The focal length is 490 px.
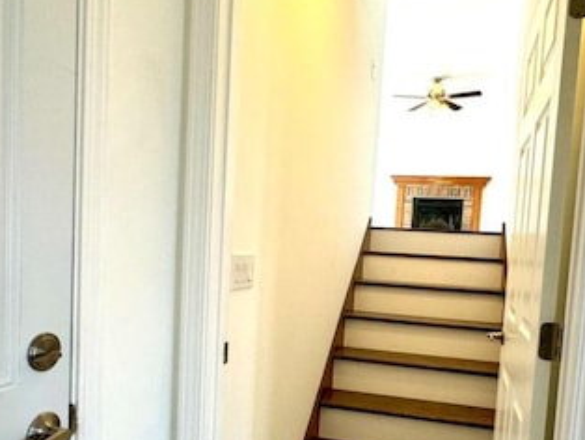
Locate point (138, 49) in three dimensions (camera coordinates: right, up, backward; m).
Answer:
(-0.31, 0.33, -1.08)

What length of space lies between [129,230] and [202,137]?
300 mm

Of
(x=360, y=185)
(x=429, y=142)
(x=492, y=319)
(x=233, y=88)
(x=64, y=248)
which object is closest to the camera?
(x=64, y=248)

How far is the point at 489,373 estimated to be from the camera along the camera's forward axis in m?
2.47

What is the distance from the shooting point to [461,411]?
2.41m

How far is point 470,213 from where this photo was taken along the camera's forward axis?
743 centimetres

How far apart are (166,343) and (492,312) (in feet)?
7.85

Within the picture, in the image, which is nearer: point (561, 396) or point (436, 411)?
point (561, 396)

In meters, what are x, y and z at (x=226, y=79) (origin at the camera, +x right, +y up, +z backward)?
(-0.15, 0.33, -1.26)

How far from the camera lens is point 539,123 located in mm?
1362

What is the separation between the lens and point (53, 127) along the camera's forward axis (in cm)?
88

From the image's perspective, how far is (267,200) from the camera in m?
1.83

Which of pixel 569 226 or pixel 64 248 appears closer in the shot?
pixel 64 248

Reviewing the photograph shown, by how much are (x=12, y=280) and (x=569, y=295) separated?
1.02m

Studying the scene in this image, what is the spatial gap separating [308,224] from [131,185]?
134 centimetres

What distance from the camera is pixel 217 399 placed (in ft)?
4.03

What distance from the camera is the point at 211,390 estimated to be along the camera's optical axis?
1.21 metres

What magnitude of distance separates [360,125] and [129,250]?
2580mm

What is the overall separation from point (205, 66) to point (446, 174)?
6730 millimetres

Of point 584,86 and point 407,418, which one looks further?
point 407,418

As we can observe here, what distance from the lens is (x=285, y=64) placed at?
197cm

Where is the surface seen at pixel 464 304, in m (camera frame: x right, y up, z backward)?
(1.13, -0.56, -3.04)

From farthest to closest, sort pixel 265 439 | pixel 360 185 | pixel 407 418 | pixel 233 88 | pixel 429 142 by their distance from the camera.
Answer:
pixel 429 142, pixel 360 185, pixel 407 418, pixel 265 439, pixel 233 88
